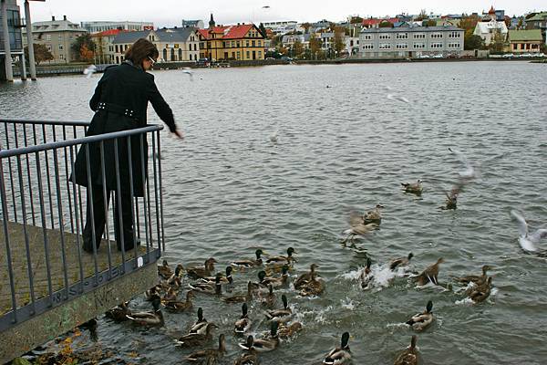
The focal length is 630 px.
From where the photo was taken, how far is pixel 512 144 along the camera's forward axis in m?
26.2

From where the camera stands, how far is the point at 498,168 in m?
21.1

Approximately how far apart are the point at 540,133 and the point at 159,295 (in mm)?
23661

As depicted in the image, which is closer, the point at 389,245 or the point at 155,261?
the point at 155,261

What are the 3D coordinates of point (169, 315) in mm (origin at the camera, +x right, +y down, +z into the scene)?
(-1690, 2147, 10188)

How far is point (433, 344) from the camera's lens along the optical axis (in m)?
9.30

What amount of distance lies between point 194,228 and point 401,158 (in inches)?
436

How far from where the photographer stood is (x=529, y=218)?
15.2m

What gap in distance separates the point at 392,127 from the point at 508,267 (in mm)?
21375

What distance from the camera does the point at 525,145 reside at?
84.7ft

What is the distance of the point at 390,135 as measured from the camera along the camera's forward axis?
29781 mm

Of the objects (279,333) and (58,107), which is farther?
(58,107)

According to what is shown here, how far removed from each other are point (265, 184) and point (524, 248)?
27.9ft

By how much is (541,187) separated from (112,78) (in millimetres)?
14883

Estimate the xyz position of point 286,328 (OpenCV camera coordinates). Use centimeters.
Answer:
(20, 222, 955)

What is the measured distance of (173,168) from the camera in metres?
22.6

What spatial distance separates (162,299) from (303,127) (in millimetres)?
23858

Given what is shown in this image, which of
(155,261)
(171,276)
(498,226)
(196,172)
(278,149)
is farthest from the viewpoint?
(278,149)

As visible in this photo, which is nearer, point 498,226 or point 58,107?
point 498,226

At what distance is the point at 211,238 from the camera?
555 inches

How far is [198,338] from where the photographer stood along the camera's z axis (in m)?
9.12

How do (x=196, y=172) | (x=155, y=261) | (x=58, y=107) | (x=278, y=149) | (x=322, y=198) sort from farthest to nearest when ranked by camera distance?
1. (x=58, y=107)
2. (x=278, y=149)
3. (x=196, y=172)
4. (x=322, y=198)
5. (x=155, y=261)

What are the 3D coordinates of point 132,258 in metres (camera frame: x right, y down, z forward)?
(-1.54, 0.83, 6.88)
